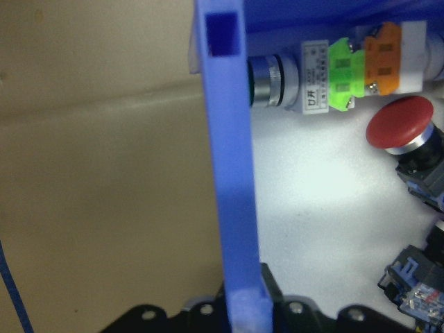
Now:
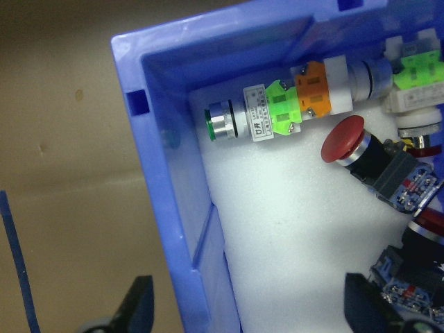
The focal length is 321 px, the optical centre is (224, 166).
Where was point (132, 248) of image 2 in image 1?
[102, 186]
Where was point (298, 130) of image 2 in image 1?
moved
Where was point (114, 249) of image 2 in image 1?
[83, 187]
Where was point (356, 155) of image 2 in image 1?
moved
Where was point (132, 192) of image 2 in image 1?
[100, 126]
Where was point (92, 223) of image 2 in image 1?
[59, 158]
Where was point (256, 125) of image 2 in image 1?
moved
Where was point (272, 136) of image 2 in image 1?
moved
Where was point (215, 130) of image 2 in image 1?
moved
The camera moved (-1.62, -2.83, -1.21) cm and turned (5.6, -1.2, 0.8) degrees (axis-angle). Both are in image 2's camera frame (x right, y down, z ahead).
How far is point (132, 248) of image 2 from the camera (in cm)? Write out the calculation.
In image 1: (102, 186)
Lens distortion: small
With the camera's turn undone = (102, 186) rotated by (-5.6, 1.2, -0.8) degrees = (109, 219)
Parallax in y = 219 - 248 = -29 px
Pixels from centre = 219 - 166 = 53 px
Depth = (focal length × move down - pixels from centre × move ahead) / parallax = (321 × (-2.83) - 53 × (-1.21)) / (-29) = (-908.43 - (-64.13)) / (-29) = -844.3 / (-29) = 29.1 cm
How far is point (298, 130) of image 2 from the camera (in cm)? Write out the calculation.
In image 1: it moved, so can't triangulate
Depth by eye ≈ 23.0 cm
